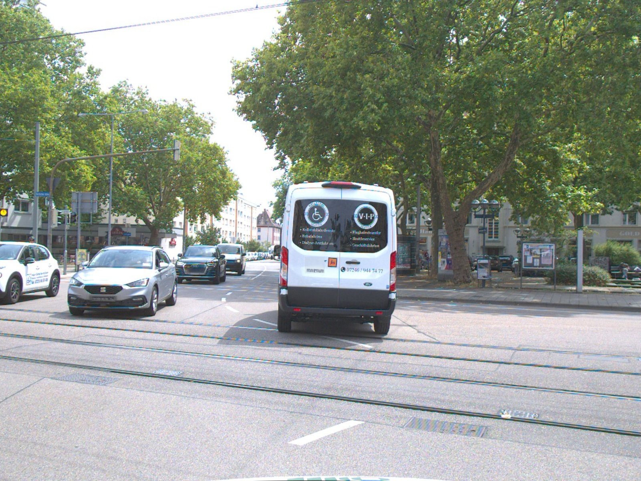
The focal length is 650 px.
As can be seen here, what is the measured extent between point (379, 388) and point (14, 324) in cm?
796

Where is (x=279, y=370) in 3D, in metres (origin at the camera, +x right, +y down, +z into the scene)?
(-0.50, 1.52, 7.89)

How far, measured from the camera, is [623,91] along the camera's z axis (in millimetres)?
29241

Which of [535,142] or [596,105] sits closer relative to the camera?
[596,105]

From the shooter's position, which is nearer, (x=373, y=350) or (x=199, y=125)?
(x=373, y=350)

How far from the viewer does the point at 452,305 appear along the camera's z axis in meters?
20.3

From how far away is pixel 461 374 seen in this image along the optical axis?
309 inches

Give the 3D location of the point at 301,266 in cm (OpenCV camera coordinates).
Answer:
(-29, 40, 1025)

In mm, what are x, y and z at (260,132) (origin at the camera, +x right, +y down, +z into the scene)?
(-2748, -4703, 29443)

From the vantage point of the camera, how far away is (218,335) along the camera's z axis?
10922mm

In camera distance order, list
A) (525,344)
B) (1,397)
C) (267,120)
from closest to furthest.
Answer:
(1,397) → (525,344) → (267,120)

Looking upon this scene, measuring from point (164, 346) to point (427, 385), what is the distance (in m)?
4.16

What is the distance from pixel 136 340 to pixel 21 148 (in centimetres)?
3852

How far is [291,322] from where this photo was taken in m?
10.9

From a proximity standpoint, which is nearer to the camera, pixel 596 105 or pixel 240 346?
pixel 240 346

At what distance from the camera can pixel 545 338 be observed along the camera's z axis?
11408 mm

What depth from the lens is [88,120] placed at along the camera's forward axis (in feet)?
164

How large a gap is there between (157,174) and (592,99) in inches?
1993

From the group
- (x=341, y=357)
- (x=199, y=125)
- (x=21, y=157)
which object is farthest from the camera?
(x=199, y=125)

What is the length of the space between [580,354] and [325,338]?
12.7 feet

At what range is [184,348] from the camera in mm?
9353

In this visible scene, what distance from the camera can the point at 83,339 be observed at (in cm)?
1014

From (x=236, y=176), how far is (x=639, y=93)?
2204 inches
